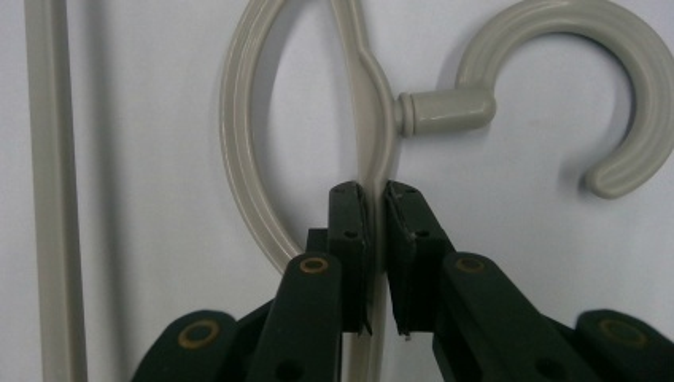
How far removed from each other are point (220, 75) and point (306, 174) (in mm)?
44

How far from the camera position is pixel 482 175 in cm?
10.7

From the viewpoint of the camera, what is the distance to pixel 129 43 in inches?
4.61

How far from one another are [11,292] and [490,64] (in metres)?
0.175

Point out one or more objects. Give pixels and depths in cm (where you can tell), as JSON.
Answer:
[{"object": "grey hanger", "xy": [374, 120]}, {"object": "hook", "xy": [644, 86], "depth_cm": 9.9}]

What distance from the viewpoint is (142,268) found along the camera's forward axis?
0.377 feet

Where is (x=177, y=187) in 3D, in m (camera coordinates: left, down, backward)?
(0.053, -0.001, -0.115)

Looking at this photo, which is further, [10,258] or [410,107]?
[10,258]

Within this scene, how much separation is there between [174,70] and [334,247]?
3.44 inches

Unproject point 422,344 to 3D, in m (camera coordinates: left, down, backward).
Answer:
(-0.025, 0.045, -0.101)

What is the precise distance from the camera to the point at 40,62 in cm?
10.5

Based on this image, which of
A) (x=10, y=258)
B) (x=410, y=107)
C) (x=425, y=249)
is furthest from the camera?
(x=10, y=258)

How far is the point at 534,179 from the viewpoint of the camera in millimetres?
106

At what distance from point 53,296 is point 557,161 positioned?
159 millimetres

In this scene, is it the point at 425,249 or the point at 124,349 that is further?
the point at 124,349

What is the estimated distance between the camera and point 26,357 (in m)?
0.111

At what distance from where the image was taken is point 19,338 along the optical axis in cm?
11.7

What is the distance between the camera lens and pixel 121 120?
117mm
